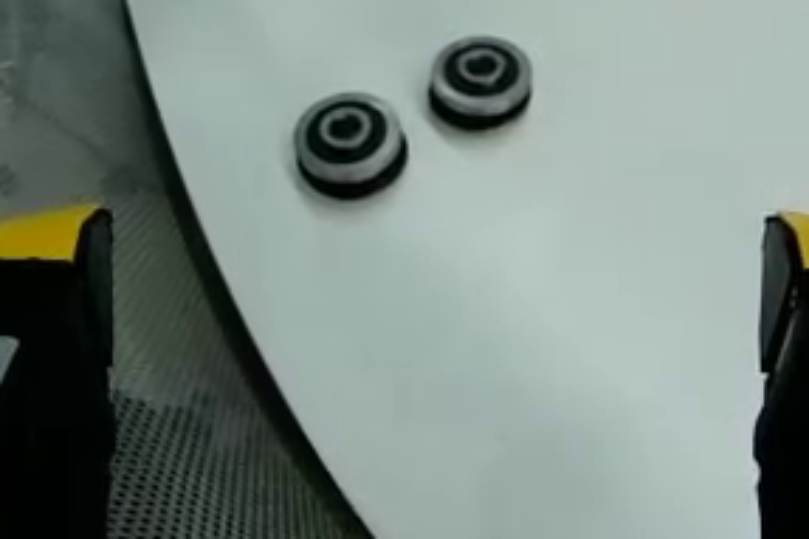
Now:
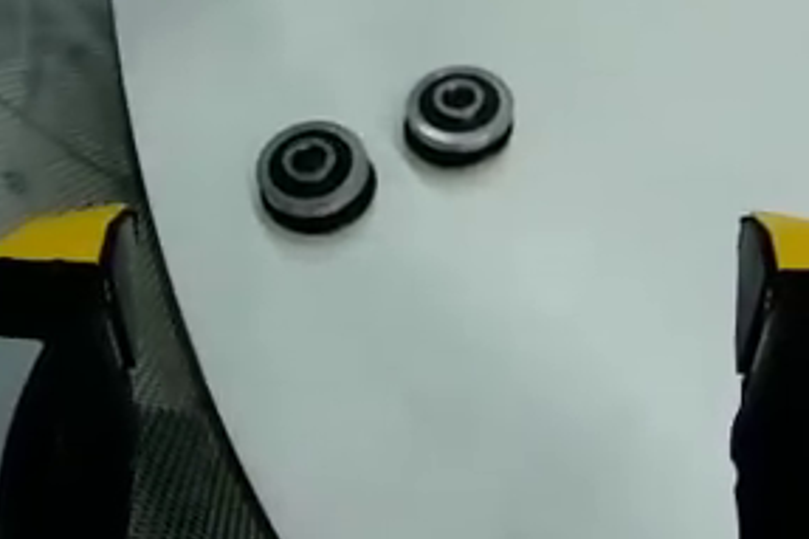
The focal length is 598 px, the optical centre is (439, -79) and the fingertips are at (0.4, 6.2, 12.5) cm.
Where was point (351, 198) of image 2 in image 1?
[385, 165]
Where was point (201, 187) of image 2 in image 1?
[234, 156]
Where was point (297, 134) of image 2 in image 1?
[332, 104]
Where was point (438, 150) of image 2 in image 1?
[462, 114]
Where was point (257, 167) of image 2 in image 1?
[294, 136]
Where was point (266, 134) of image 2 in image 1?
[301, 104]
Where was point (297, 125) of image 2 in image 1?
[332, 96]
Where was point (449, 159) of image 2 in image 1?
[473, 122]
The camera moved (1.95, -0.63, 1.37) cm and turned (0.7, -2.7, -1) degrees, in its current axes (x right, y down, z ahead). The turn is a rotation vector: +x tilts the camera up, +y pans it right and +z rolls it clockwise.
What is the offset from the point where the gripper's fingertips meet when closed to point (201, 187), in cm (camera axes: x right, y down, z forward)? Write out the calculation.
In image 1: (234, 156)
Lens distortion: too large to triangulate
Estimated depth ≈ 20.8 cm
Right of the camera ≈ -9.5 cm
Down from the camera ≈ 10.6 cm
Offset = (right, down, depth) − fingertips = (-9.5, 10.6, 20.8) − (0.4, 6.2, 12.5) = (-9.9, 4.4, 8.3) cm
Between the fingers? no
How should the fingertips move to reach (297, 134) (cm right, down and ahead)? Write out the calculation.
In image 1: (332, 104)
Lens distortion: too large to triangulate
Estimated depth ≈ 21.0 cm
Right of the camera ≈ -5.3 cm
Down from the camera ≈ 8.0 cm
Offset = (right, down, depth) − fingertips = (-5.3, 8.0, 21.0) − (0.4, 6.2, 12.5) = (-5.7, 1.8, 8.5) cm
Between the fingers? no
